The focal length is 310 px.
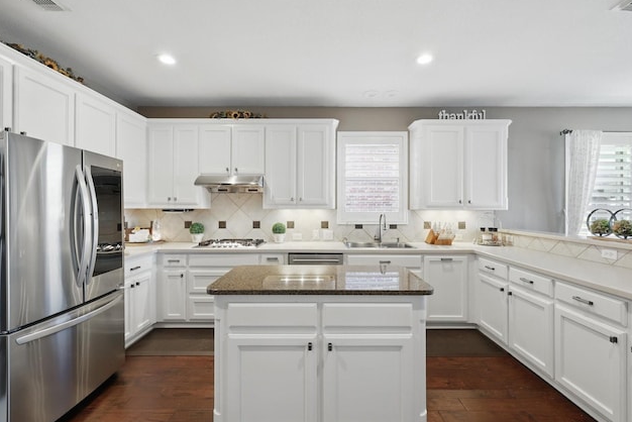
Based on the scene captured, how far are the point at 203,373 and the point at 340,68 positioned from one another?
2.91m

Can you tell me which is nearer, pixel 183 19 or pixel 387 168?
pixel 183 19

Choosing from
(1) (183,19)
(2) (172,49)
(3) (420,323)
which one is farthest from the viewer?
(2) (172,49)

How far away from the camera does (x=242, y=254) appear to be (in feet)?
11.3

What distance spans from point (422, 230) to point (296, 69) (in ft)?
8.14

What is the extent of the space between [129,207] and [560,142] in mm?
5207

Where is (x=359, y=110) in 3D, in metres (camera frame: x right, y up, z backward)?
(0.57, 1.29, -4.03)

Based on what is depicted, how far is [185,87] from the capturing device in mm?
3405

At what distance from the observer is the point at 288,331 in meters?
1.64

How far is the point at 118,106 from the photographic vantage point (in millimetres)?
3189

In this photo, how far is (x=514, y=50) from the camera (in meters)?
2.58

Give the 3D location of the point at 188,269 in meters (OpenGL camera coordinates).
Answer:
(-1.39, -0.63, -3.44)

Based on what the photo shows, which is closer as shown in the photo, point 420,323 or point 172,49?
point 420,323

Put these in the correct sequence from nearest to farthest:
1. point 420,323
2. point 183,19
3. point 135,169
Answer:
point 420,323 < point 183,19 < point 135,169

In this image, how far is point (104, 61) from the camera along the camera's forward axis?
2814 mm

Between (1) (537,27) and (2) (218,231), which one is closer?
(1) (537,27)

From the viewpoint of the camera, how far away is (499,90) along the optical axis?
3.45 metres

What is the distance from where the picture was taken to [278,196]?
374cm

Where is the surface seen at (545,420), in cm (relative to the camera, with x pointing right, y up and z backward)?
(145, -132, -198)

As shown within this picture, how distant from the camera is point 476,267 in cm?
334

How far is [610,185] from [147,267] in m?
5.47

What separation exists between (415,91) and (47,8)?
320cm

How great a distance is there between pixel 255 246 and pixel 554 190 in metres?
3.80
